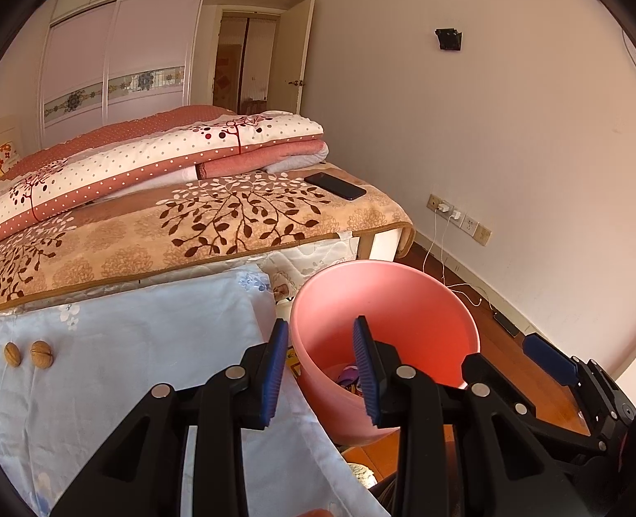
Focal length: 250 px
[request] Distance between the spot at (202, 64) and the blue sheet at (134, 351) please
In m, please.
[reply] About 3.113 meters, straight-line.
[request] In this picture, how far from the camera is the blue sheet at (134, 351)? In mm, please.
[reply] The camera is 220 millimeters from the blue sheet at (134, 351).
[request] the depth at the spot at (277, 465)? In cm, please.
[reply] 15.5 centimeters from the camera.
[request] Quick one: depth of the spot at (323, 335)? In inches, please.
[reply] Estimated at 14.6 inches.
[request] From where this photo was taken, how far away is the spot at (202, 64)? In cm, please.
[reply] Estimated at 201.3 centimeters.
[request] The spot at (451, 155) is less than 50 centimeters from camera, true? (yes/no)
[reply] No.
